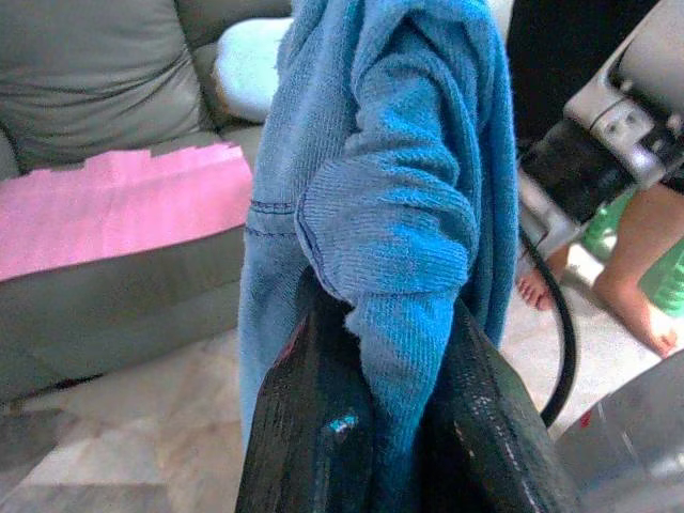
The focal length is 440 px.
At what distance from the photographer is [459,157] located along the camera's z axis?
0.076 metres

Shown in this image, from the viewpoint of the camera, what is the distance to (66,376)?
984 millimetres

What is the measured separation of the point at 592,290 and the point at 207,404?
3.503 ft

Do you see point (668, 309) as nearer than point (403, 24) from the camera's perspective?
No

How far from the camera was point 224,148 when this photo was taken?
3.404 ft

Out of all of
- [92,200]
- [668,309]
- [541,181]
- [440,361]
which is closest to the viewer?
[440,361]

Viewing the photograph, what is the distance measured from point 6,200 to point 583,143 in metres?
1.066

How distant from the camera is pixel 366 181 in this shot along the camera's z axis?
6.7 centimetres

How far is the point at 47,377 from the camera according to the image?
97.0 centimetres

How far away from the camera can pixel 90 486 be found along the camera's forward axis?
34.48 inches

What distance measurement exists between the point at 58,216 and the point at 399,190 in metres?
0.979

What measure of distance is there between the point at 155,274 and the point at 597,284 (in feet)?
3.664

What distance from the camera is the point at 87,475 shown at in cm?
89.3

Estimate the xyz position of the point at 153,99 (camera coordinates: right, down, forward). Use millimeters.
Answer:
(-480, -393, 1071)

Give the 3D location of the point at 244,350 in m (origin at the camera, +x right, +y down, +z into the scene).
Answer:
(-0.031, 0.029, 0.133)

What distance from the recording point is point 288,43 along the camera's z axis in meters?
0.110

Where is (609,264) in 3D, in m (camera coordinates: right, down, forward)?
(0.688, 0.021, 1.109)

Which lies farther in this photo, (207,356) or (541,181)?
(207,356)

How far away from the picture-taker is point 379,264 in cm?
6.0

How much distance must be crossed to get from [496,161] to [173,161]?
1.034 metres

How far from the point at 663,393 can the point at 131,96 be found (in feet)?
3.805

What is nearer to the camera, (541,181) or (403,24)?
(403,24)

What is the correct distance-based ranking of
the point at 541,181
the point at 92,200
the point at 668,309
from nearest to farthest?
the point at 541,181 → the point at 92,200 → the point at 668,309
